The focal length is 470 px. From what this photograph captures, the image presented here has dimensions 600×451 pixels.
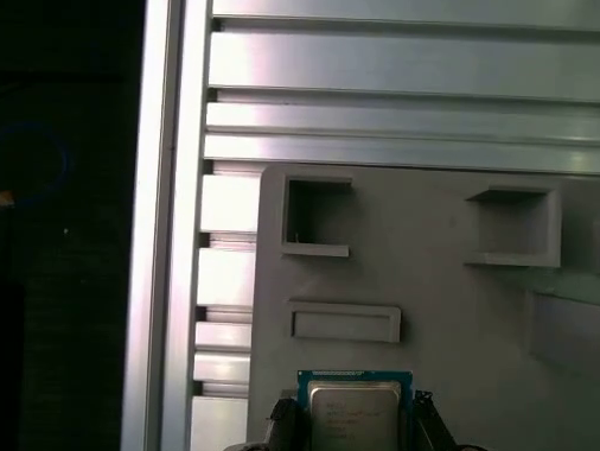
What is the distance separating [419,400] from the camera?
147 millimetres

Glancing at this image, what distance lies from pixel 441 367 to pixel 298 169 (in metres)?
0.125

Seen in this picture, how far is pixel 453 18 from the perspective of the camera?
25.4 cm

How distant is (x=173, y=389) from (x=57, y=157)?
108.2 cm

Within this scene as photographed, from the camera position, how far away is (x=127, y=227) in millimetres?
1128

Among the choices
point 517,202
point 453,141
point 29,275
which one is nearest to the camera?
point 517,202

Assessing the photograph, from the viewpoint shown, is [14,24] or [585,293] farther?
[14,24]

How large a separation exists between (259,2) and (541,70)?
0.524ft

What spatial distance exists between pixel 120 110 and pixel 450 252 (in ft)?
3.591

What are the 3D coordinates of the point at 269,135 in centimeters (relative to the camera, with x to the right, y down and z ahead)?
(-1.6, -4.9, 25.9)

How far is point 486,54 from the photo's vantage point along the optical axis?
0.251 metres

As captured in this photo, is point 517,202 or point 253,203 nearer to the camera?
point 517,202

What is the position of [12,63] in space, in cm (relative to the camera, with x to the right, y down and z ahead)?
(-70.8, -39.9, 119.5)

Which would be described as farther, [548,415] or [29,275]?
[29,275]

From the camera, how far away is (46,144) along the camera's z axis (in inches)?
46.19

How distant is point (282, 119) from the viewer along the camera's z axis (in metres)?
0.258

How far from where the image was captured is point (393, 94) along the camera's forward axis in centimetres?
25.4

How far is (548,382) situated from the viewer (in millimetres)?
232

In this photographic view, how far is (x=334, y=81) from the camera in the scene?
257 mm

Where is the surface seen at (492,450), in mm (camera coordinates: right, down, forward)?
(99, 115, 232)

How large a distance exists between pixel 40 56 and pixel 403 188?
1238 millimetres

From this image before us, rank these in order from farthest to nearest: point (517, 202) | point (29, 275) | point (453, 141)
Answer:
point (29, 275), point (453, 141), point (517, 202)

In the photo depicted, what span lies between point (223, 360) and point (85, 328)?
1.005m
